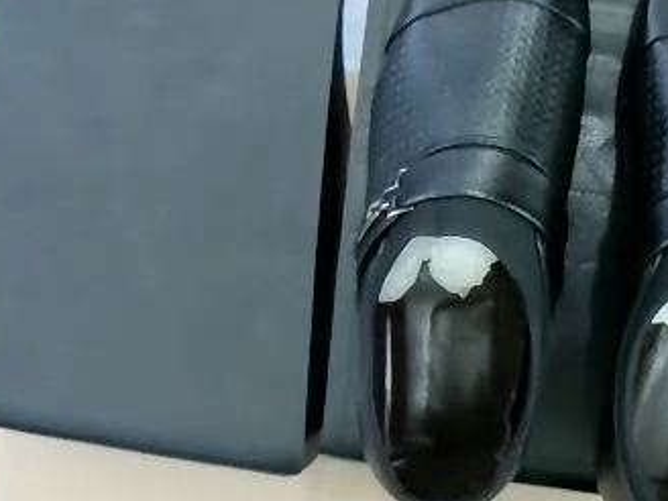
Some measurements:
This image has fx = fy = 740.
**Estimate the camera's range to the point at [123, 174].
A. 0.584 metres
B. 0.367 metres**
B

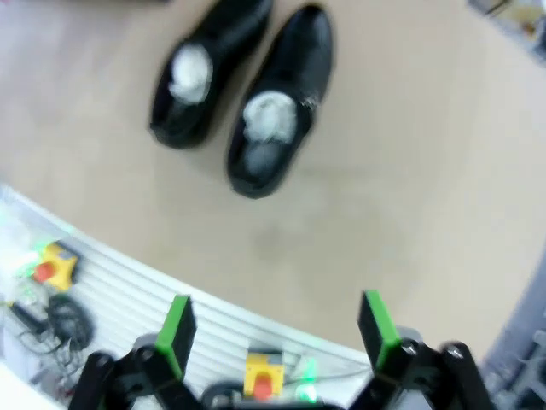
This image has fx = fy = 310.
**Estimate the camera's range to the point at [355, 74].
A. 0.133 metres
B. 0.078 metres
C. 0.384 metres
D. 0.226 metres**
C

